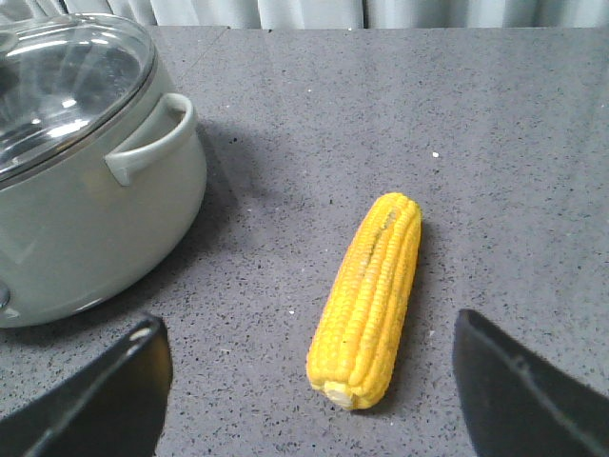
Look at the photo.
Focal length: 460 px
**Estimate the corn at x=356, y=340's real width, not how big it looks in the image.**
4.7 centimetres

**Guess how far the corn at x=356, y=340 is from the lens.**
25.7 centimetres

